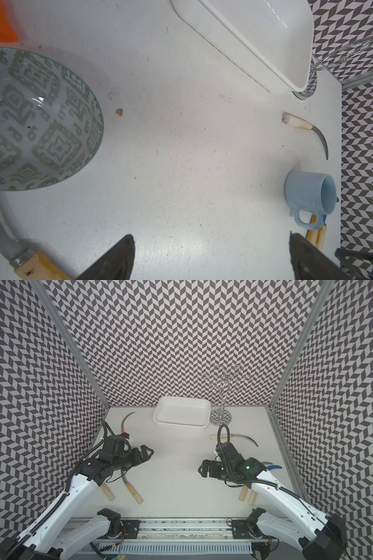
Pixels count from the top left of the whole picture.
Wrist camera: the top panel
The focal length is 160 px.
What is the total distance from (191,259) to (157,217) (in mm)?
96

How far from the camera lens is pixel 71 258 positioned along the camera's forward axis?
20.3cm

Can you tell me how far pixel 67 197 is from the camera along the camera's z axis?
209 millimetres

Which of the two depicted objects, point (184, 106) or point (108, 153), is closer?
point (108, 153)

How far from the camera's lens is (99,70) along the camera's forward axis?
9.48 inches

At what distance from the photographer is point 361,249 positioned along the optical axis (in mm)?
499

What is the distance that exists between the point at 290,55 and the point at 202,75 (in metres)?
0.314

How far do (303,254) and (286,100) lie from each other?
469mm

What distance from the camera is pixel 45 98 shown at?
19.7 centimetres

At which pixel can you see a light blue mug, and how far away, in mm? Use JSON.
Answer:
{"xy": [310, 194], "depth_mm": 340}

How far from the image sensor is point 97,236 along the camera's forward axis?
216 millimetres

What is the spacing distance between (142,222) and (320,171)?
573 millimetres

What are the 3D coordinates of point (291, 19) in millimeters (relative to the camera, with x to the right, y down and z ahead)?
(300, -323, 435)

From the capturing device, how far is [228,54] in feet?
1.105

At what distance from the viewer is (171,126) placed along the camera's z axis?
0.908 feet

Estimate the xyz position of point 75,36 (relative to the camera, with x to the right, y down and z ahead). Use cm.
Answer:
(-14.6, -12.9, 23.4)

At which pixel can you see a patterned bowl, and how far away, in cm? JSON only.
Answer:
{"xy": [28, 116], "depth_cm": 19.3}

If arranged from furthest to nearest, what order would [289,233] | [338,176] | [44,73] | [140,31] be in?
[338,176], [289,233], [140,31], [44,73]

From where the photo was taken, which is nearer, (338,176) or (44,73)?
(44,73)
